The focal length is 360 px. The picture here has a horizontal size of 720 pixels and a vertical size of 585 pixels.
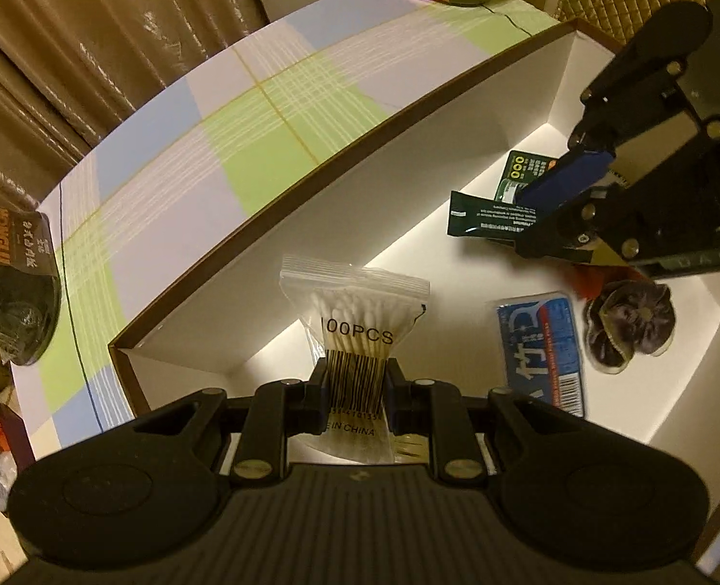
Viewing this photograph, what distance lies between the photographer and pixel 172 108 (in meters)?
0.334

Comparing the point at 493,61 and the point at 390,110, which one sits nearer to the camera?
the point at 493,61

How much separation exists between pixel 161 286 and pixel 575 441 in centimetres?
29.8

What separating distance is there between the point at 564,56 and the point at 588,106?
0.342ft

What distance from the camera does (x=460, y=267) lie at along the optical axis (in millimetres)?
237

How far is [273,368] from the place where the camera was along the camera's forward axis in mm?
236

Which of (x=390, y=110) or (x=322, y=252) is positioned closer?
(x=322, y=252)

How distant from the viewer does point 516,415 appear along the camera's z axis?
78 mm

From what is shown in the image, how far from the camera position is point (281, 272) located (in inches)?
6.43

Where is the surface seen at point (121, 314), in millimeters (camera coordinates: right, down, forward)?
(-209, 21, 266)

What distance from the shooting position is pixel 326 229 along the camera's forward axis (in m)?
0.177

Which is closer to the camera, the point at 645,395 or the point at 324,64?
the point at 645,395

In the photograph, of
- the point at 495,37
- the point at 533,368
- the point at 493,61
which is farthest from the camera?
the point at 495,37

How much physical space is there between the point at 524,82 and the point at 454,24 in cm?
21.6

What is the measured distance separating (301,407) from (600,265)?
0.654 feet

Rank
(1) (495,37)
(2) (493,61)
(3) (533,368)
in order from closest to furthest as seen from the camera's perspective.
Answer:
(2) (493,61) → (3) (533,368) → (1) (495,37)

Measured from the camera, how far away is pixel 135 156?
1.052 feet

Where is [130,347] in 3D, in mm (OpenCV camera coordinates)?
(-106, 26, 141)

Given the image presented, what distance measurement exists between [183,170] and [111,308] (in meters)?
0.146

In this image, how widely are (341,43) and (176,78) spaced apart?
1.138 m

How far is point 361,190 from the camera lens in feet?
0.553

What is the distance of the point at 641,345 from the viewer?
18.0cm

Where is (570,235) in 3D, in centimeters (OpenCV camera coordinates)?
(8.7, -2.3, 12.9)
